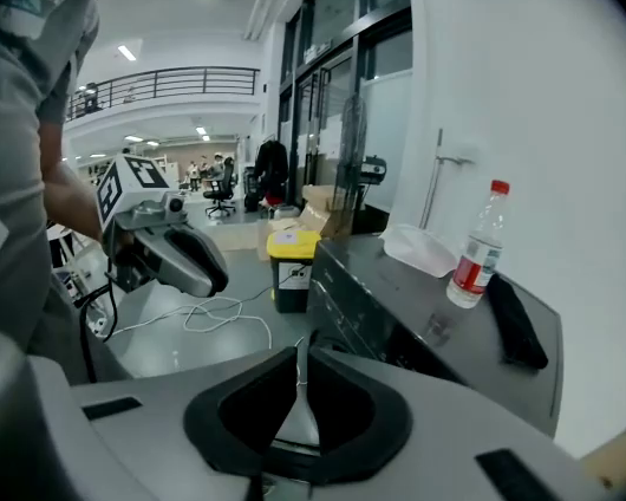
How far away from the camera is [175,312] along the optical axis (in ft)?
3.925

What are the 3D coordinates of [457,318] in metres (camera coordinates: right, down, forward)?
(0.250, 0.112, 0.251)

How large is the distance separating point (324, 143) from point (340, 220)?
148.2cm

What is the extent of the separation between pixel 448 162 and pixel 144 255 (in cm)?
114.8

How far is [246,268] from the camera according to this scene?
1.932 m

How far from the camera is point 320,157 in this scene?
2.537 meters

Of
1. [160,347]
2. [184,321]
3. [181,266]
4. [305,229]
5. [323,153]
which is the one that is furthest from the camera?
[323,153]

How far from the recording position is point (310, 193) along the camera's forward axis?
5.839 ft

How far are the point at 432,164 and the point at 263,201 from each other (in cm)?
360.8

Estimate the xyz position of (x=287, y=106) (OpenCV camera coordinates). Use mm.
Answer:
(-546, -3367, 3601)

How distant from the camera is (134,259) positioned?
0.465ft

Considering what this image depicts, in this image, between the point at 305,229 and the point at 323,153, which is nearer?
the point at 305,229

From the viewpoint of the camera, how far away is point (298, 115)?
3051 mm

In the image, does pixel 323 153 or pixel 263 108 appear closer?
pixel 323 153

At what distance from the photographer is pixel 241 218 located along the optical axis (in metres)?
3.699

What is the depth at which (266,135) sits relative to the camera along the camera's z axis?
4095mm

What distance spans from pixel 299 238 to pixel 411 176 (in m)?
0.819

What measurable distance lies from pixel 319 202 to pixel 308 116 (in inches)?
77.14

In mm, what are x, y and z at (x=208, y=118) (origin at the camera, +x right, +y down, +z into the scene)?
(-3428, -4517, 4799)

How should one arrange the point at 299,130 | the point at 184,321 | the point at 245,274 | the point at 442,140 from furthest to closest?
1. the point at 299,130
2. the point at 245,274
3. the point at 184,321
4. the point at 442,140

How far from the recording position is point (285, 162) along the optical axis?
3.426 meters

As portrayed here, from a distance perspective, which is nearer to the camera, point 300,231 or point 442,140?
point 442,140

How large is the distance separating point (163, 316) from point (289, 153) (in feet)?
11.626
